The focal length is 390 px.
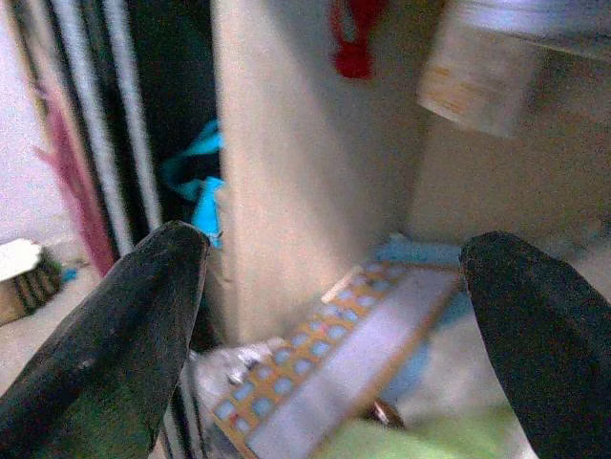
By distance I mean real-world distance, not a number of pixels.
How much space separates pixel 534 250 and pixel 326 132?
0.452 meters

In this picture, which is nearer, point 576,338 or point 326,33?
point 576,338

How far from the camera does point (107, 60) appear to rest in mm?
330

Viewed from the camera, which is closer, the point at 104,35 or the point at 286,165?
the point at 104,35

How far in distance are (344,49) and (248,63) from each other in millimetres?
127

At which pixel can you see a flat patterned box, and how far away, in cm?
(325, 374), 50.8 cm

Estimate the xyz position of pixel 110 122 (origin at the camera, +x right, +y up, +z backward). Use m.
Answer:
(-0.177, 0.093, -0.349)

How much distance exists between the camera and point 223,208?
1.674 feet

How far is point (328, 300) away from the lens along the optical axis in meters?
0.643

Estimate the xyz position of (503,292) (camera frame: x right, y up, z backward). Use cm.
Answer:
(4.2, -1.4, -8.1)

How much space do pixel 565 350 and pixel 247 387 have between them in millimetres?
551

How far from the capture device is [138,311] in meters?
0.063

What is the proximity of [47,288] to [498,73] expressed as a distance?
1.222 m

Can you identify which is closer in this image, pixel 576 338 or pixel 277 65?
pixel 576 338

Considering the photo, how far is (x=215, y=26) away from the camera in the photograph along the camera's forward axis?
38.8 cm

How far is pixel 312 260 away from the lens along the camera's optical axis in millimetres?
620

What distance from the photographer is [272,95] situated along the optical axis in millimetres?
447

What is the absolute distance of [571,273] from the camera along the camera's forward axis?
0.237 ft
